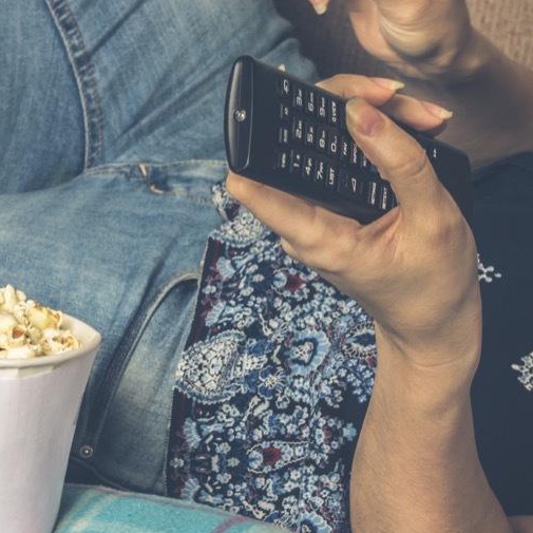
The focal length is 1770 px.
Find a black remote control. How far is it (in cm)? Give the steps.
Location: (317, 147)
Edge pixels: (226, 106), (471, 214)
Apparent size = √((471 - 226)² + (214 - 106)²) = 268 px
True size ≈ 14.4 cm
Distance = focal length · true size / apparent size = 1770 · 14.4 / 268 = 95.1 cm
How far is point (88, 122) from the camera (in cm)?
140.4
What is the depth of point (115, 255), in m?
1.262
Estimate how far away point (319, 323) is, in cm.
121.7
